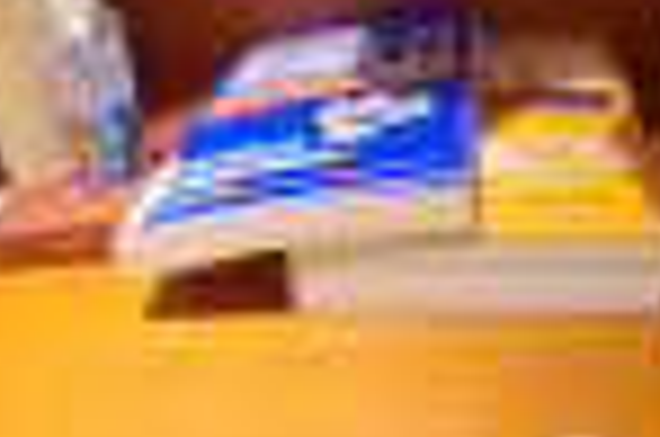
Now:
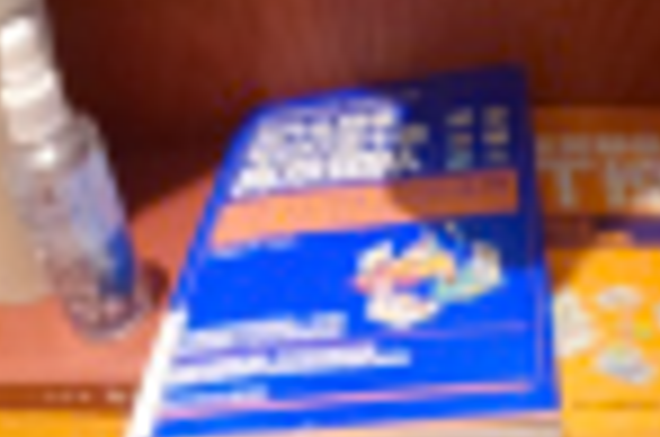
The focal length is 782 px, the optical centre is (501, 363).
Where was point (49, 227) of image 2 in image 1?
[72, 86]
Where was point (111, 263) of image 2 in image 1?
[121, 136]
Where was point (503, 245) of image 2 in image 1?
[437, 90]
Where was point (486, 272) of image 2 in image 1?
[421, 106]
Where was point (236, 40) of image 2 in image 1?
out of view
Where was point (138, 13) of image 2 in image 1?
out of view
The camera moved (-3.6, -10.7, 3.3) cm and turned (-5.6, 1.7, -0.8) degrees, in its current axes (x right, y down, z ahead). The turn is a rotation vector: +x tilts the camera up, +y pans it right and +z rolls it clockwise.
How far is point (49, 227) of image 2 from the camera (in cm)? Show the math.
Match in image 1: (72, 86)
Lens distortion: too large to triangulate
Estimated depth: about 24.8 cm
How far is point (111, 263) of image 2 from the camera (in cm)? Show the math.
Match in image 1: (121, 136)
Lens distortion: too large to triangulate
Estimated depth: about 27.4 cm
